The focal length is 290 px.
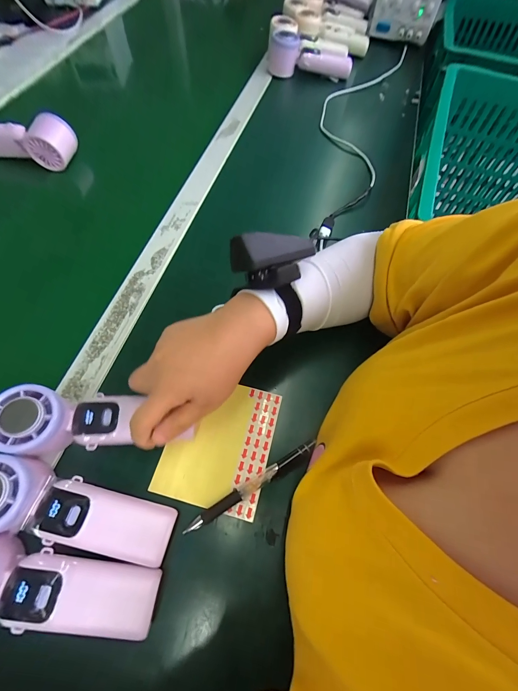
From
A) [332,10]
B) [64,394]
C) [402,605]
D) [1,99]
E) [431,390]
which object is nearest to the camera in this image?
[402,605]

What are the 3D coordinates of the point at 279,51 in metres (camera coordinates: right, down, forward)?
(0.041, -0.583, 0.593)

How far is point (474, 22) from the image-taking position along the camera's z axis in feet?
2.334

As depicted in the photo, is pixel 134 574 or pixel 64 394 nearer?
pixel 134 574

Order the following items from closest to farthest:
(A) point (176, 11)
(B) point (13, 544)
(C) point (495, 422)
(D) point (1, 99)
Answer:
(C) point (495, 422) → (B) point (13, 544) → (D) point (1, 99) → (A) point (176, 11)

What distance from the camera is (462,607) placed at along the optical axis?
0.418 feet

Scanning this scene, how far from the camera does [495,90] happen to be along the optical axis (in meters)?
0.544

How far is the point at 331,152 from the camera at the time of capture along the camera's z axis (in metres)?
0.532

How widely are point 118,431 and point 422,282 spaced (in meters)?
0.290

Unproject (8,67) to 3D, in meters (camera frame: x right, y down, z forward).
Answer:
(-0.528, -0.584, 0.620)

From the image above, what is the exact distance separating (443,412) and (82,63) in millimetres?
1266

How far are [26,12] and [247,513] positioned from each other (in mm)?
1129

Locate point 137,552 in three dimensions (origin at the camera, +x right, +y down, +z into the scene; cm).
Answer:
(-9.7, 16.6, 23.0)

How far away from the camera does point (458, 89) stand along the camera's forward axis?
0.542m

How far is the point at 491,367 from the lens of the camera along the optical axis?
173mm

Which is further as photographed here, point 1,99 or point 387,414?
point 1,99

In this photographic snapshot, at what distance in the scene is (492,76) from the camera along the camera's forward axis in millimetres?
535

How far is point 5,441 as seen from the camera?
23.0cm

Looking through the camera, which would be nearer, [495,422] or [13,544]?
[495,422]

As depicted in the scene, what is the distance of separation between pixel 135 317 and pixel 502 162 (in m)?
0.800

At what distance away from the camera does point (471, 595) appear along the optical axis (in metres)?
0.128

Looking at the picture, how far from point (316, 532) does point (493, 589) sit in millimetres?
98

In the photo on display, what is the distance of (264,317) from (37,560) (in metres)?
0.251
